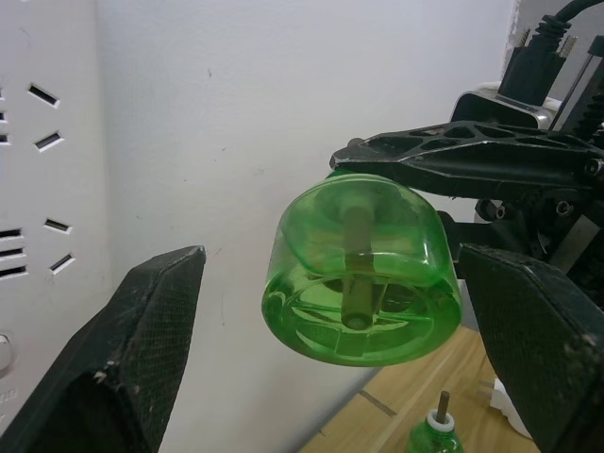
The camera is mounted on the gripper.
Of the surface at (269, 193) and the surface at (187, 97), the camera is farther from the surface at (269, 193).
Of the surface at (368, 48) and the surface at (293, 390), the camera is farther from the surface at (293, 390).
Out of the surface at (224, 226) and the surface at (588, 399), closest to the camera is the surface at (588, 399).
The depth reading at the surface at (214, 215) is 21 cm.
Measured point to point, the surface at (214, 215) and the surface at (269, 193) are 4 cm apart.
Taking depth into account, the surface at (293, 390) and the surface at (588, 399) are 29 cm apart.
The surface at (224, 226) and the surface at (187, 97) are 7 cm apart.
